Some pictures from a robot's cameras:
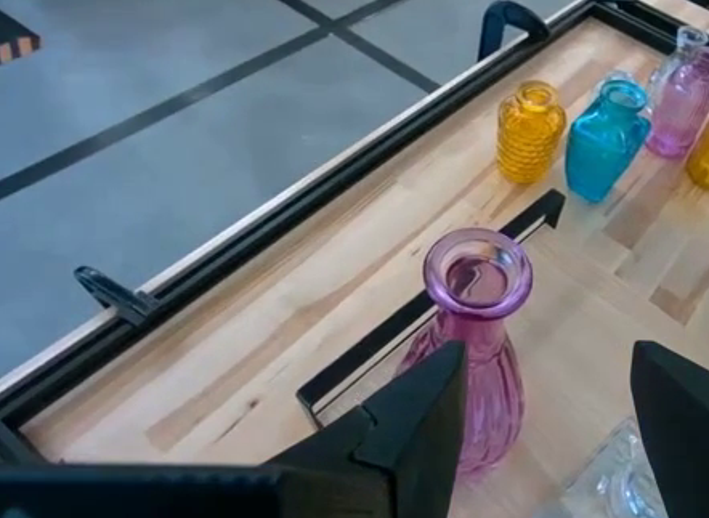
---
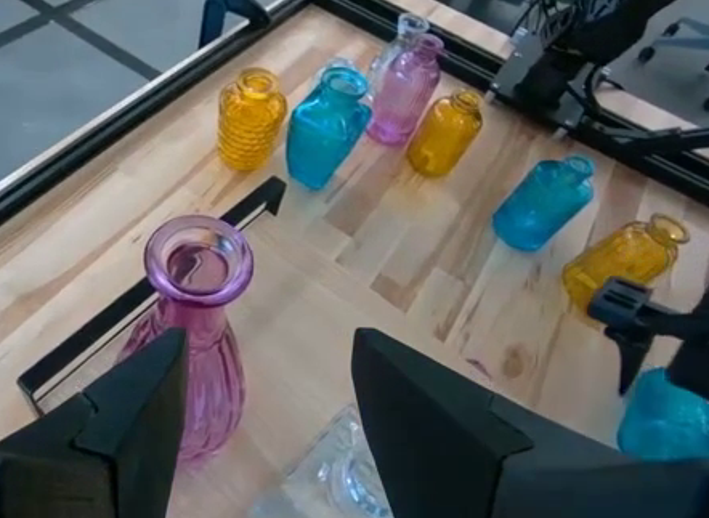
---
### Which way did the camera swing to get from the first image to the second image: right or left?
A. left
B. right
B

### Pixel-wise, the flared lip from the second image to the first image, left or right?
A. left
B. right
B

